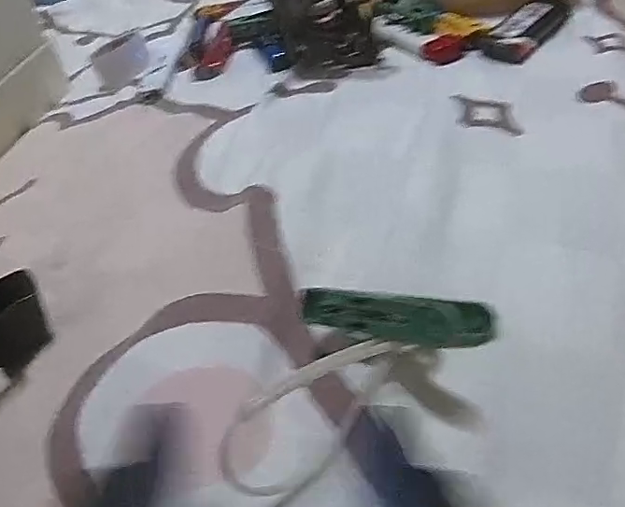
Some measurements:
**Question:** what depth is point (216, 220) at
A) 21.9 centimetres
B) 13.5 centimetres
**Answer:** A)

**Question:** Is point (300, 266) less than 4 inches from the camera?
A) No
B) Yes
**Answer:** A)

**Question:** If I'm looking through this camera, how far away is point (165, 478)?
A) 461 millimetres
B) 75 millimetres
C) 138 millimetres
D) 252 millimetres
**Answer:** C)

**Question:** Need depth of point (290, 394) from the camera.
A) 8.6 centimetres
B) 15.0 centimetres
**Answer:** B)

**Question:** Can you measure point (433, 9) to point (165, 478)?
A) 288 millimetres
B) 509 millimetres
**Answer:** A)

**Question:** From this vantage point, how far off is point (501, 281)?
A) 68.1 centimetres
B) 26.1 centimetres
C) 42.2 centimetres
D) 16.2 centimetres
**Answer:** D)

